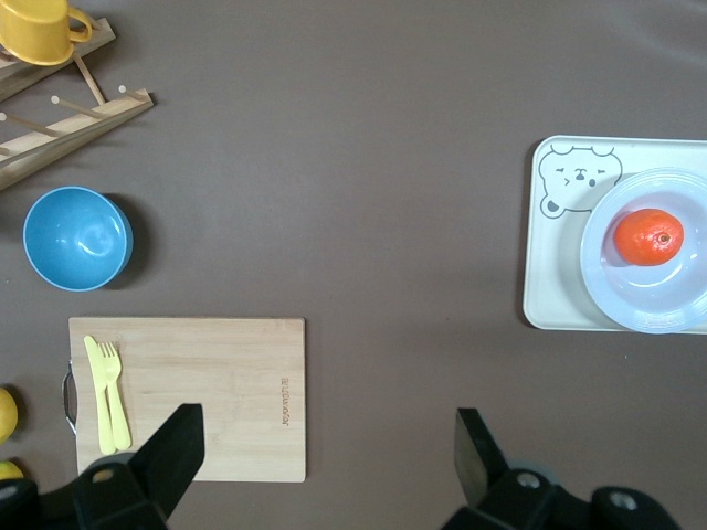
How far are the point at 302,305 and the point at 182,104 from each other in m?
0.320

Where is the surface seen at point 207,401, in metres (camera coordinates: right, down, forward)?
(-0.212, 0.186, 0.604)

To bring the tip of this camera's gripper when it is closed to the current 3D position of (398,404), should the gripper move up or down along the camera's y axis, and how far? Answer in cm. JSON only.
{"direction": "down", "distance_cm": 13.2}

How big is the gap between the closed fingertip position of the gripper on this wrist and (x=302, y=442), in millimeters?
487

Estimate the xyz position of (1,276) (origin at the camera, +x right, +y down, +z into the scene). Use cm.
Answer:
(-50.5, 1.0, 60.3)

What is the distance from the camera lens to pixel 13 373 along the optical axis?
61.4 cm

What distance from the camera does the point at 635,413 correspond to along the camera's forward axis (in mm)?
612

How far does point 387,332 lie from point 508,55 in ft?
1.356

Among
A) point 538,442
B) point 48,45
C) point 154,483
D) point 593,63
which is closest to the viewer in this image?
point 154,483

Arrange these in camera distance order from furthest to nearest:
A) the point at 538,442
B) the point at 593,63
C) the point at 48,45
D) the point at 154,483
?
the point at 538,442
the point at 593,63
the point at 48,45
the point at 154,483

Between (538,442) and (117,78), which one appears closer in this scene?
(117,78)

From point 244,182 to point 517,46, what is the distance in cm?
41.4

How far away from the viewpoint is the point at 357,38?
1.879 feet

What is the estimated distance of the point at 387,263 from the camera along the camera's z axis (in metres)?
0.599

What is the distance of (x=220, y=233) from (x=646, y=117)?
0.608m

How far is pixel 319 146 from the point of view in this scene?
58.6cm

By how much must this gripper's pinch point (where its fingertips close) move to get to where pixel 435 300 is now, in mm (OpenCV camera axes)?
(121, -18, 439)

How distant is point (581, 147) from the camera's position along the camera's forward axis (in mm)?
583

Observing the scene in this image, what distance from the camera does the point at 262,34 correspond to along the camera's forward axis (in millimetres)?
572

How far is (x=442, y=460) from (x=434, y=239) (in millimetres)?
323

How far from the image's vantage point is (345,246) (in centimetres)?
59.7

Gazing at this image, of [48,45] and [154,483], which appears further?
[48,45]

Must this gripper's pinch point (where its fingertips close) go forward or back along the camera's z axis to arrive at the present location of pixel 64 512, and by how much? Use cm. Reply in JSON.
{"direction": "back", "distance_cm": 6.5}

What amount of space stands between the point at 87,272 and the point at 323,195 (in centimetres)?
33.7

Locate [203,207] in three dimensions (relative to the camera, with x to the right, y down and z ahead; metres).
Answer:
(-0.213, -0.087, 0.593)

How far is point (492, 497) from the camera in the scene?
10.1 centimetres
